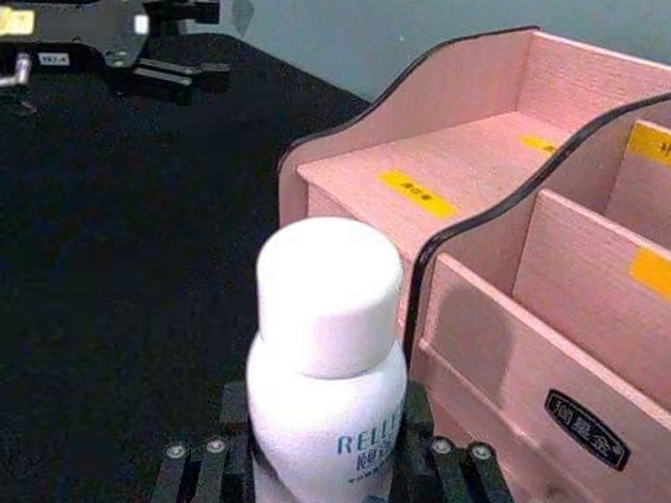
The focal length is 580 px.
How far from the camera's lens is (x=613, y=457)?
0.189m

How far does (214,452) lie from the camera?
0.134 m

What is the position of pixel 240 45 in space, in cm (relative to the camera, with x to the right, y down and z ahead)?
(-13.7, -29.9, 80.9)

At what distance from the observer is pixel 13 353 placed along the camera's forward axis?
30.3 centimetres

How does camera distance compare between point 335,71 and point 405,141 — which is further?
point 335,71

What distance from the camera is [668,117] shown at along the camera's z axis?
0.284 meters

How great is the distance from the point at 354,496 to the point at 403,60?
50.6cm

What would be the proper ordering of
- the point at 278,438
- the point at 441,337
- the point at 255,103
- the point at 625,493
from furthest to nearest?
the point at 255,103 → the point at 441,337 → the point at 625,493 → the point at 278,438

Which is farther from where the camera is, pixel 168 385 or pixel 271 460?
pixel 168 385

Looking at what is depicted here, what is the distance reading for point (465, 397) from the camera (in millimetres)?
253

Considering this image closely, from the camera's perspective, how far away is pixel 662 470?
0.175 meters

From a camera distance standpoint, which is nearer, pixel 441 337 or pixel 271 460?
pixel 271 460

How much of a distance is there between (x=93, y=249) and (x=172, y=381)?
0.463ft

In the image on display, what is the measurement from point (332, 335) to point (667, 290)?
15.7cm

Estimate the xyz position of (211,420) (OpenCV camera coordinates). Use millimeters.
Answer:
(-60, 81, 276)

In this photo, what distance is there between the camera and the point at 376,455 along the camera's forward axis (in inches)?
5.60

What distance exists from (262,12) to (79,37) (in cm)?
46.4

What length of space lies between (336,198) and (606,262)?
4.82 inches

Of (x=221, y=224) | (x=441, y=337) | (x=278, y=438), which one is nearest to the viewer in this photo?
(x=278, y=438)

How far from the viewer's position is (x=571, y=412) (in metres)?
0.198

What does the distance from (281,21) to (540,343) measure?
2.109 feet

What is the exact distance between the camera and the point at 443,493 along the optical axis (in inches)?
5.11

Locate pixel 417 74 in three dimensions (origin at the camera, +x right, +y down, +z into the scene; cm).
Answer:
(4.7, -10.2, 32.8)
